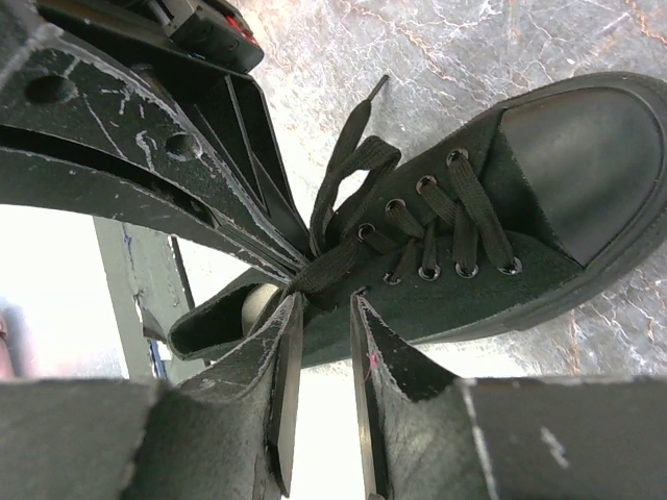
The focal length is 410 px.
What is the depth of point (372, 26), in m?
0.237
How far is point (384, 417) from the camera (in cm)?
7.5
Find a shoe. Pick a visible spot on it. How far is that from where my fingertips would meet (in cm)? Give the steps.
Where the fingertips would meet: at (326, 307), depth ≈ 14.9 cm
Shoe: at (513, 221), depth ≈ 15.2 cm
Ahead = object depth - fingertip depth = 15.2 - 14.9 = 0.3 cm
Right of the fingertips ≈ 7.0 cm
Down from the fingertips ≈ -3.2 cm
Distance = √(ahead² + right² + down²) = √(0.3² + 7.0² + (-3.2)²) = 7.7 cm
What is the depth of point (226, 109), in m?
0.137
